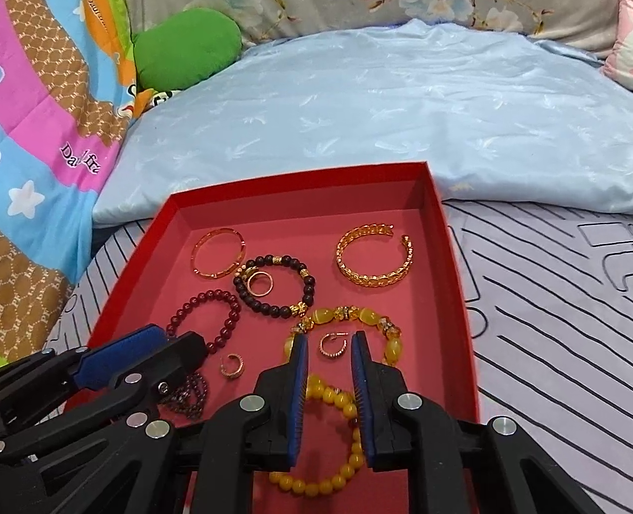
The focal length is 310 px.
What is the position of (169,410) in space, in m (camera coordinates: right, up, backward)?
(-0.103, -0.105, -0.179)

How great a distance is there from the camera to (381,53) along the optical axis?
569 millimetres

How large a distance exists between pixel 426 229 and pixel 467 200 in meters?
0.062

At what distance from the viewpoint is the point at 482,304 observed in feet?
0.605

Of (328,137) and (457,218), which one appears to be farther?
(328,137)

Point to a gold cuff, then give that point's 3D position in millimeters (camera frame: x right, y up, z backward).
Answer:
(374, 255), at (44, 1, -234)

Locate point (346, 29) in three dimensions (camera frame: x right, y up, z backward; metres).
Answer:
(0.084, 0.702, -0.767)

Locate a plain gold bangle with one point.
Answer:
(218,252)

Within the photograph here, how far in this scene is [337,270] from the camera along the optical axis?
0.763 ft

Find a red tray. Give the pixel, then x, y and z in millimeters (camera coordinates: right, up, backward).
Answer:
[453,271], at (73, -8, -155)

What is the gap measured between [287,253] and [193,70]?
0.762 m

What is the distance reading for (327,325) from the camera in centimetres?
20.2

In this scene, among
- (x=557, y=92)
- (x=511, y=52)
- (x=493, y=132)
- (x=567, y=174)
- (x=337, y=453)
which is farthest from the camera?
(x=511, y=52)

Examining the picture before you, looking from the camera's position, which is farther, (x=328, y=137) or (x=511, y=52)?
(x=511, y=52)

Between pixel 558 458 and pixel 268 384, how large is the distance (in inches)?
6.49

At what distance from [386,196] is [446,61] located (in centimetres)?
45.3

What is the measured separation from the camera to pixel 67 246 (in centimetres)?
32.1

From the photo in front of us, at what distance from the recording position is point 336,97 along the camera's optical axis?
0.392 m

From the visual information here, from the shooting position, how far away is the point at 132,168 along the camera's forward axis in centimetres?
38.2

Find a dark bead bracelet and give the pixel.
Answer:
(274, 287)

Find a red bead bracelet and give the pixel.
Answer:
[205,313]

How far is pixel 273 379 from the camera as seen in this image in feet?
0.301

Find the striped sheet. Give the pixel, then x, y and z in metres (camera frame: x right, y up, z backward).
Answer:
[578, 331], at (0.176, -0.049, -0.149)
